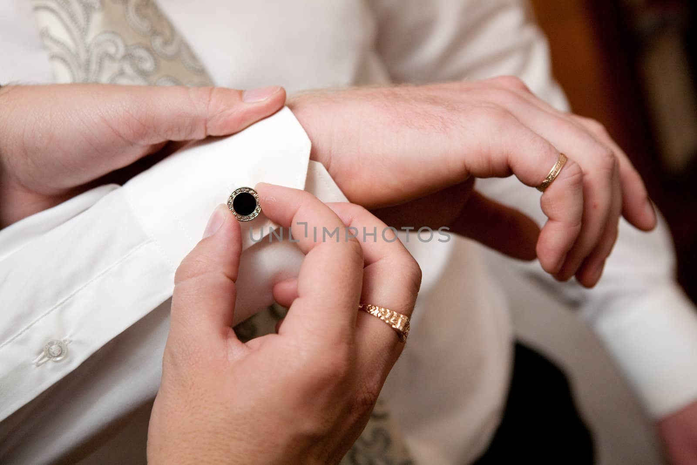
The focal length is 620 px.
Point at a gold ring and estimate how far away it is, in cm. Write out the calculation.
Pixel: (390, 318)
Opposite edges: (362, 303), (408, 330)
Span in pixels = sqrt((408 - 362)^2 + (330 - 303)^2) = 53 px
Physical span ≈ 2.0 cm
Depth = focal length * physical span / span in pixels = 620 * 2.0 / 53 = 23.4 cm
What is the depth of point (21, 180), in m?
0.276
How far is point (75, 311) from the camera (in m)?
0.249
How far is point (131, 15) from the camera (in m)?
0.312
